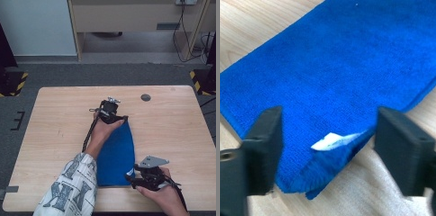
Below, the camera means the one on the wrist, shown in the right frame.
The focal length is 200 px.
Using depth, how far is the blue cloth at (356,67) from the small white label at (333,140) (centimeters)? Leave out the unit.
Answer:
7.5
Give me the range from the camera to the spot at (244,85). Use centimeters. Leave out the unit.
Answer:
17.3
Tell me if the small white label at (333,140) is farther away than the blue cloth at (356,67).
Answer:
no
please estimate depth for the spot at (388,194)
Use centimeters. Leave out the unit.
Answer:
12.3
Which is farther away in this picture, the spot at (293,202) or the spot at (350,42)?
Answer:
spot at (350,42)
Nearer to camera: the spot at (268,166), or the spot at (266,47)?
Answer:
spot at (268,166)
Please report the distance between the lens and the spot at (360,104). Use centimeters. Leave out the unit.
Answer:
15.2
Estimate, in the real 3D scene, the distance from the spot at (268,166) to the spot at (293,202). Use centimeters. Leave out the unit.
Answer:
6.4
